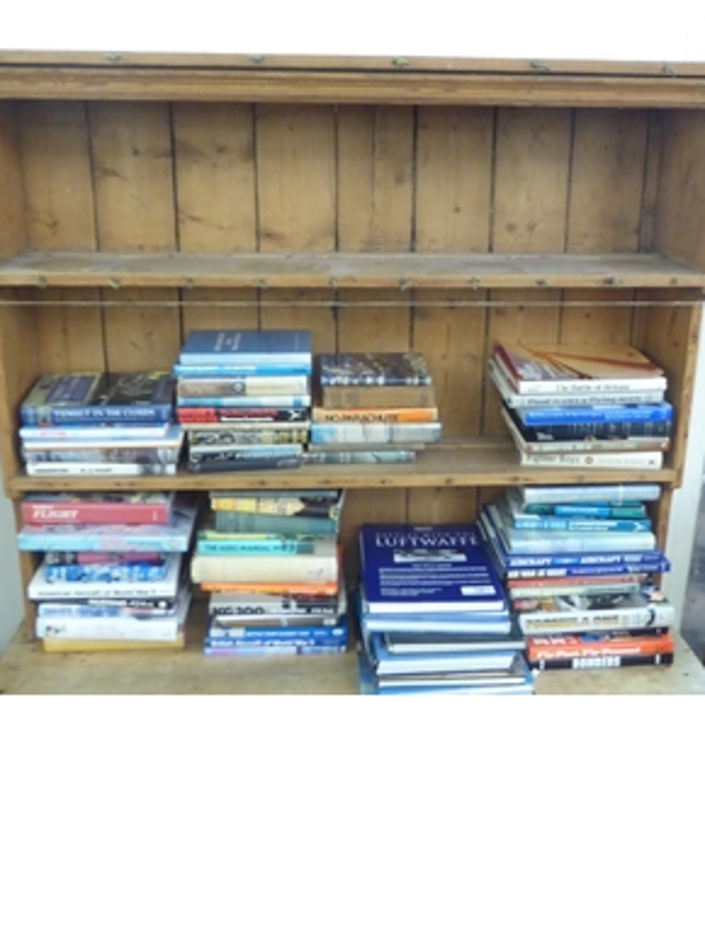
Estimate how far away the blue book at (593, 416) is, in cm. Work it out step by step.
Opposite edges: (516, 417), (673, 412)
Actual size ≈ 28.5 cm
Size in pixels = √((673 − 516)² + (417 − 412)²) = 157 px
Focal length ≈ 790 px
Depth = focal length × actual size ÷ size in pixels = 790 × 28.5 ÷ 157 = 143.4 cm
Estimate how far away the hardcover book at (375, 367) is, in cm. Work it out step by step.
Opposite edges: (317, 369), (429, 369)
Actual size ≈ 21.1 cm
Size in pixels = 429 − 317 = 112 px
Depth = focal length × actual size ÷ size in pixels = 790 × 21.1 ÷ 112 = 148.8 cm
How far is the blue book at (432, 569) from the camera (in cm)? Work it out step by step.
Opposite edges: (360, 574), (498, 574)
Actual size ≈ 26.2 cm
Size in pixels = 498 − 360 = 138 px
Depth = focal length × actual size ÷ size in pixels = 790 × 26.2 ÷ 138 = 150.0 cm
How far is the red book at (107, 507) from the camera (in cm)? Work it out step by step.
Opposite edges: (20, 510), (173, 508)
Actual size ≈ 28.3 cm
Size in pixels = √((173 − 20)² + (510 − 508)²) = 153 px
Depth = focal length × actual size ÷ size in pixels = 790 × 28.3 ÷ 153 = 146.1 cm
